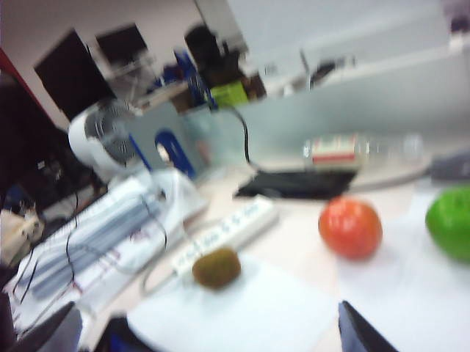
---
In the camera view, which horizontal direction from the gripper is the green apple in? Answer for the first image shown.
right

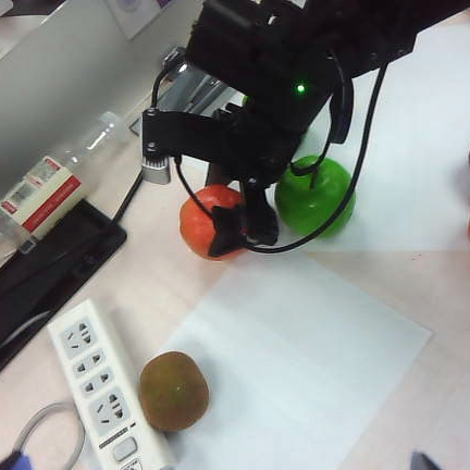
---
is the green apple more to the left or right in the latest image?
right

